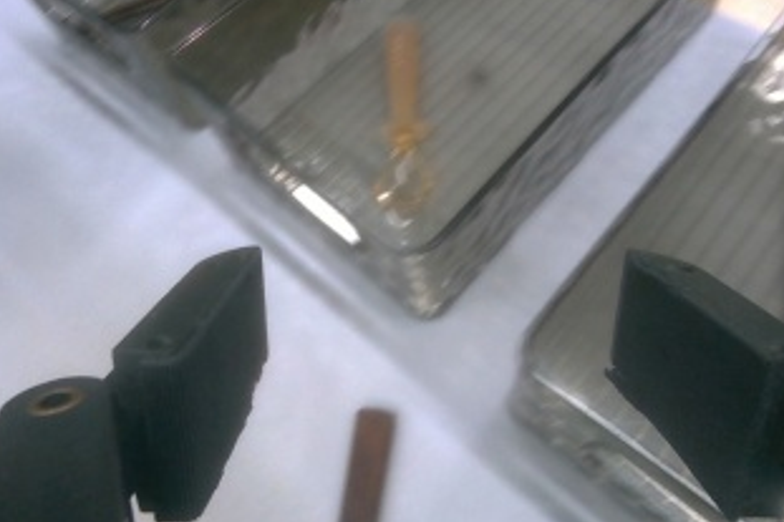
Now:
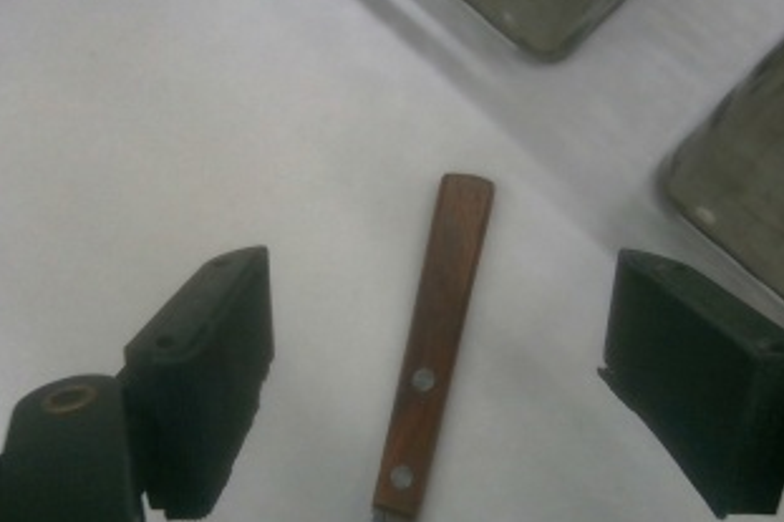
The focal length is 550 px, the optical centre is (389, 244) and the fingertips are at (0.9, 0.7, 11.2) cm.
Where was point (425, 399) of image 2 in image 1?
out of view
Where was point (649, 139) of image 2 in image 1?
[503, 372]
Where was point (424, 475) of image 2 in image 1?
out of view
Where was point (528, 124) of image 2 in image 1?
[419, 365]
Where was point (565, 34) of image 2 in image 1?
[439, 300]
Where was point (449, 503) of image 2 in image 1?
out of view
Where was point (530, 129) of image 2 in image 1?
[421, 369]
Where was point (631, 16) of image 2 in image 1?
[486, 281]
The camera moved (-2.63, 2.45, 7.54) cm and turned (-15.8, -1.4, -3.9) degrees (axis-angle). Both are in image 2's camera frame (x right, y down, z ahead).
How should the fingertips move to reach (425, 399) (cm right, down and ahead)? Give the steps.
In image 1: out of view, so can't triangulate
Estimated depth ≈ 15.3 cm
Right of the camera = (x - centre x) · depth / focal length = (425 - 389) · 15.3 / 550 = 1.0 cm
Down from the camera = (y - centre y) · depth / focal length = (399 - 244) · 15.3 / 550 = 4.3 cm
Offset = (right, down, depth) - fingertips = (1.0, 4.3, 15.3) - (0.9, 0.7, 11.2) = (0.1, 3.6, 4.1) cm
Between the fingers? no
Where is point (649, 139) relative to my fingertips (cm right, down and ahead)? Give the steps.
In image 1: (503, 372)
Lens distortion: small
Corrected for the turn = (503, 372) rotated by (15.8, 1.4, 3.9) degrees = (510, 226)
Disparity in x = 510 - 649 = -139 px
Pixels from centre = 510 - 389 = 121 px
Depth = (focal length · move right - pixels from centre · move ahead) / disparity = (550 · (-2.63) - 121 · 7.54) / (-139) = (-1446.5 - 912.34) / (-139) = -2358.84 / (-139) = 17.0 cm
Right of the camera = (x - centre x) · depth / focal length = (649 - 389) · 17.0 / 550 = 8.0 cm
Down from the camera = (y - centre y) · depth / focal length = (139 - 244) · 17.0 / 550 = -3.2 cm
Offset = (right, down, depth) - fingertips = (8.0, -3.2, 17.0) - (0.9, 0.7, 11.2) = (7.1, -3.9, 5.8) cm
Between the fingers? no
